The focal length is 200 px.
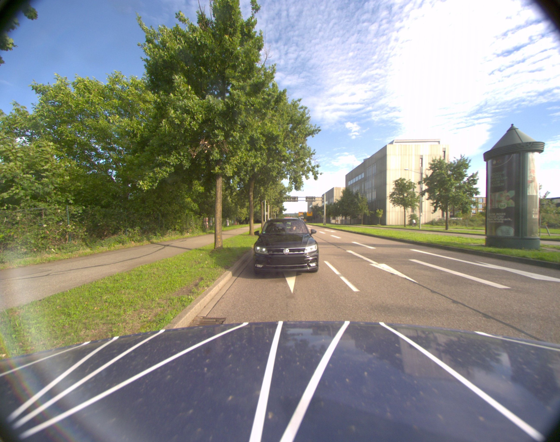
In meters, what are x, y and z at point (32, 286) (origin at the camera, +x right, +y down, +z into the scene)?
(-5.79, 1.48, 4.58)

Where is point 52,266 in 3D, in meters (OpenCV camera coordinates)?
(-7.36, 1.40, 6.33)

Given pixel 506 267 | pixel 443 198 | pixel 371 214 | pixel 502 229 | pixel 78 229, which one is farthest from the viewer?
pixel 371 214

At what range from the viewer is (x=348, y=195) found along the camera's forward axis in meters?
66.9

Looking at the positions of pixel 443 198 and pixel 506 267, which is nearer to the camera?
pixel 506 267

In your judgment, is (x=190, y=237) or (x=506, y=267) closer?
(x=506, y=267)

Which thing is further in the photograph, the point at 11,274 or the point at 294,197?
the point at 294,197

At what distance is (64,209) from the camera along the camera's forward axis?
8898 mm

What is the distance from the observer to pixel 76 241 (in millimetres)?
7774

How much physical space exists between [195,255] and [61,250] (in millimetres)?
4482

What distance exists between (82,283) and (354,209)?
63962 millimetres

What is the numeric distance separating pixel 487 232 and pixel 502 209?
1.26 m

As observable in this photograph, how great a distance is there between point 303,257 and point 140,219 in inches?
428

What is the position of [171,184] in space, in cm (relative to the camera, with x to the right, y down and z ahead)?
(-554, -196, 992)

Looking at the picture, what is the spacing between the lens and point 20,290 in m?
4.31

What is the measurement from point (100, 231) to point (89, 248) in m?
1.05

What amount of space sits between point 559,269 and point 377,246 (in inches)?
255

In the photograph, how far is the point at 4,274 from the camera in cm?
535

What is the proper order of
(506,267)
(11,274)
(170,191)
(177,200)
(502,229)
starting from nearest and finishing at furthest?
(11,274) → (506,267) → (502,229) → (170,191) → (177,200)

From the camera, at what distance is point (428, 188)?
29.5 m

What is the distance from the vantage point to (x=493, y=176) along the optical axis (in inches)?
341

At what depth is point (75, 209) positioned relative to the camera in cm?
915

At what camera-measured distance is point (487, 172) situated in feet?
29.9
